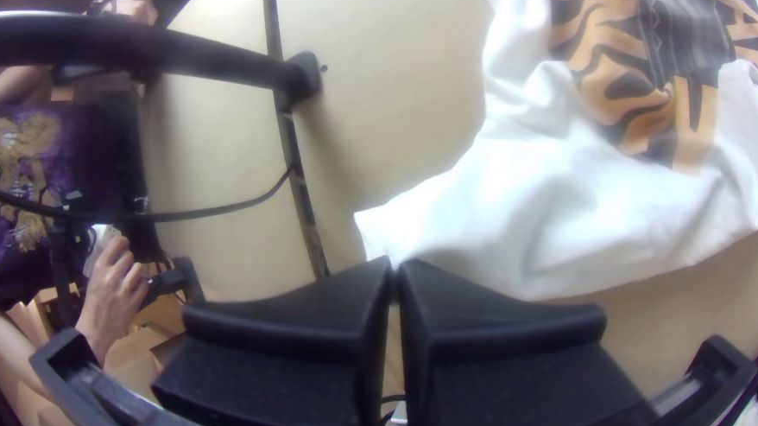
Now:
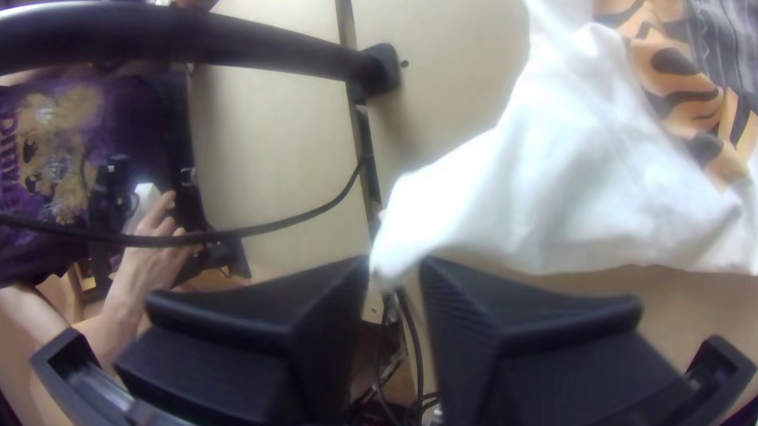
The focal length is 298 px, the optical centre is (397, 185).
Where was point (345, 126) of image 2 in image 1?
[274, 135]
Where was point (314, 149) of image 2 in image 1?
[249, 161]
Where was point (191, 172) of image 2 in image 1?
[144, 201]
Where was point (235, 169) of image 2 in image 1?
[183, 189]
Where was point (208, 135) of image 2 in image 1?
[159, 158]
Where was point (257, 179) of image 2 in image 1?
[202, 196]
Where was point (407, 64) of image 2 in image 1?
[326, 68]
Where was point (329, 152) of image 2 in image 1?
[261, 162]
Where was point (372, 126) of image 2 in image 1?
[298, 132]
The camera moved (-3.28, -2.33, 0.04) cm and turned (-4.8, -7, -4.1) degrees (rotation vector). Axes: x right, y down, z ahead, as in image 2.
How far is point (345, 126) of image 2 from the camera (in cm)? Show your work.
Match in image 1: (274, 135)
Lens distortion: too large to triangulate
Depth ≈ 28.2 cm
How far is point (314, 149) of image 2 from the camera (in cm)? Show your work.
Match in image 1: (249, 161)
Lens distortion: too large to triangulate
Depth ≈ 30.8 cm
